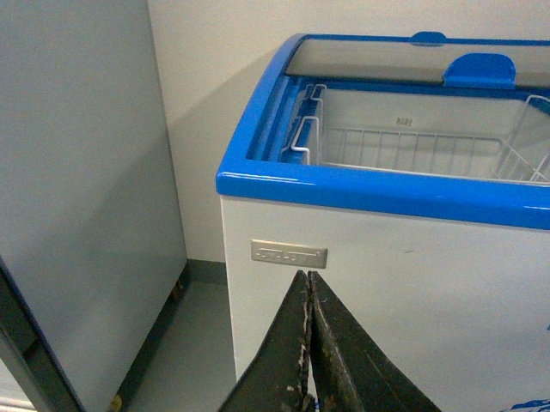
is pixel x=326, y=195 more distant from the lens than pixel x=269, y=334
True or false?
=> true
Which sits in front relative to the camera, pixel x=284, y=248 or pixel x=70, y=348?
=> pixel x=284, y=248
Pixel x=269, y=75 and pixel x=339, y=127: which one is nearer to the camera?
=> pixel x=269, y=75
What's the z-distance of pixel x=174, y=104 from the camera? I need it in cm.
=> approximately 86.5 cm
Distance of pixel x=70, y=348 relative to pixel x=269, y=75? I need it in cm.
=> approximately 59.7 cm
